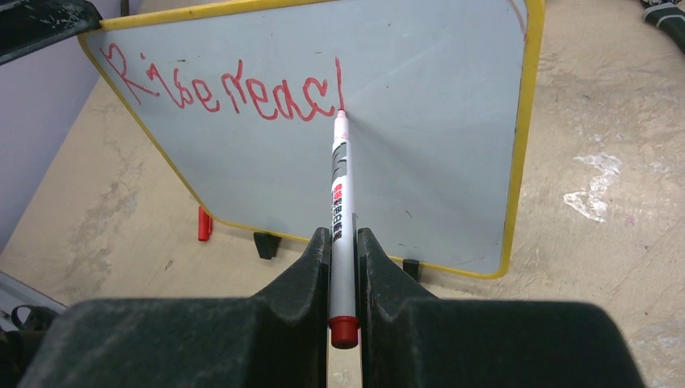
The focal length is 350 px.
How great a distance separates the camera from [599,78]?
12.19 inches

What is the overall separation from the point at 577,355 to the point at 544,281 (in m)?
0.279

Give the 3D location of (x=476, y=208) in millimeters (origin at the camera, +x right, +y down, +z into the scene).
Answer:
(80, 6, 220)

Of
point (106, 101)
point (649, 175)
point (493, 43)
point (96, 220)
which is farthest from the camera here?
point (106, 101)

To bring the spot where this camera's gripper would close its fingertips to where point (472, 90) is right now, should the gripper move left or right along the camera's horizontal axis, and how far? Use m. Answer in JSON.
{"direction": "right", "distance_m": 0.060}

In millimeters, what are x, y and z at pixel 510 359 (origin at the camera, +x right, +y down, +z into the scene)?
(14, 14, 31)

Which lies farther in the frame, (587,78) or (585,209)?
(587,78)

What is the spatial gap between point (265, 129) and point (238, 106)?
0.023 meters

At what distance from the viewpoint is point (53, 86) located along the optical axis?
575 mm

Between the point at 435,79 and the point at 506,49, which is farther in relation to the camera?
the point at 435,79

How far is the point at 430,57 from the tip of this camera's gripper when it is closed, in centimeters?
10.0

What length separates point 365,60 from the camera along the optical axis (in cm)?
17.4

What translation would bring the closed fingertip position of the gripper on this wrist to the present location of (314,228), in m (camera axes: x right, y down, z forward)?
(-0.029, 0.000, 0.164)

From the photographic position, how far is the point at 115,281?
43.4cm

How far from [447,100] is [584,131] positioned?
0.199m

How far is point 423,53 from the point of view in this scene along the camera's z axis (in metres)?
0.161

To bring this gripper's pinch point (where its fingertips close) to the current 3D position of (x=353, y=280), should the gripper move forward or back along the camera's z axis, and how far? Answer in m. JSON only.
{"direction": "back", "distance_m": 0.033}

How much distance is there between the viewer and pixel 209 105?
24.4cm

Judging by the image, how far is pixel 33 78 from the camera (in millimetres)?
551

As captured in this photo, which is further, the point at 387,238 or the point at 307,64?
the point at 387,238

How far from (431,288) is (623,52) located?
0.271 metres

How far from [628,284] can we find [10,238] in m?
0.796

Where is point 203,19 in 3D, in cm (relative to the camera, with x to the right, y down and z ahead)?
(-8.1, -9.9, 19.2)

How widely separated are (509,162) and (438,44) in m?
0.073

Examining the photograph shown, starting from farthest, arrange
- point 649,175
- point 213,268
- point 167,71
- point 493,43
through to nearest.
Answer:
point 213,268, point 649,175, point 167,71, point 493,43

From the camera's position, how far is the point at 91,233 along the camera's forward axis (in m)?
0.482

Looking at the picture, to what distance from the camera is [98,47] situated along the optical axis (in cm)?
24.1
